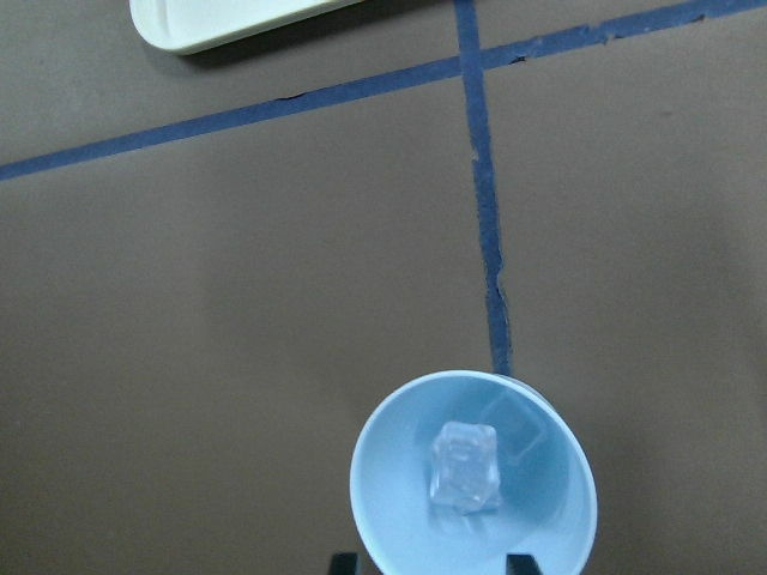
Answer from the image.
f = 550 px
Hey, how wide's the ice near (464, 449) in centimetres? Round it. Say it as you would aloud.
three centimetres
